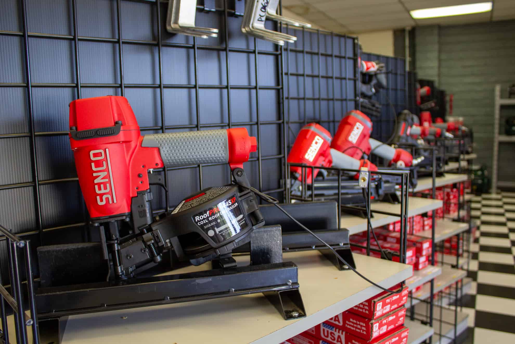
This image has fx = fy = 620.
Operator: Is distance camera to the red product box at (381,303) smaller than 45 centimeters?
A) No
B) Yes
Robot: A) No
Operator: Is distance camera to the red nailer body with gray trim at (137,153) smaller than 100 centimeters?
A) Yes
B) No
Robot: A) Yes
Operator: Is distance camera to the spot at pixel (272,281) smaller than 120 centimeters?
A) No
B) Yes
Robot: B) Yes
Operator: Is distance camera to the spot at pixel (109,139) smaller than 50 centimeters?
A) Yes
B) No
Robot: B) No
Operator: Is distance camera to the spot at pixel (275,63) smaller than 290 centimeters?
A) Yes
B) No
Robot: A) Yes
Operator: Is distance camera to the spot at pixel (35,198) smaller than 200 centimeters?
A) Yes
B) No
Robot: A) Yes
